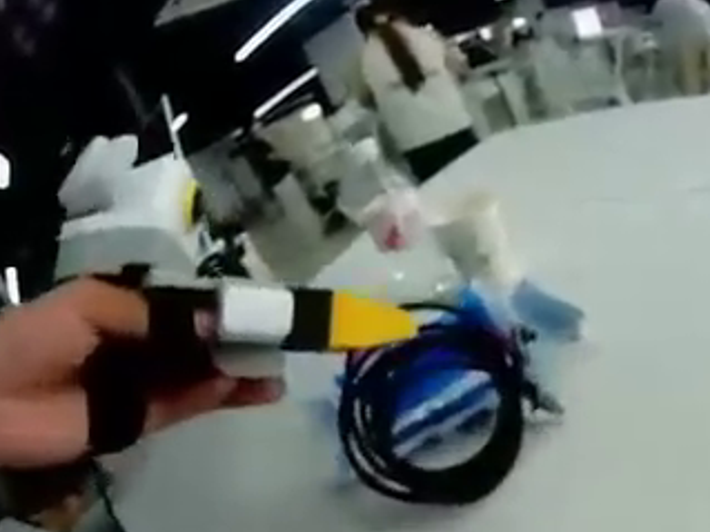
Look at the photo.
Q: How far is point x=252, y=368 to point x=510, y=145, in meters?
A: 0.921 metres.
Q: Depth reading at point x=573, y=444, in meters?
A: 0.223 metres.
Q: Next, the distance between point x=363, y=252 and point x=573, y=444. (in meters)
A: 0.566 metres.
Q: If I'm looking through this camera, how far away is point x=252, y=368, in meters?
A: 0.203 metres.
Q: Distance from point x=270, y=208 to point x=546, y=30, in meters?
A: 3.000 metres.
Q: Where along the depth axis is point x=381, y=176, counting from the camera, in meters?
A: 0.455 metres.
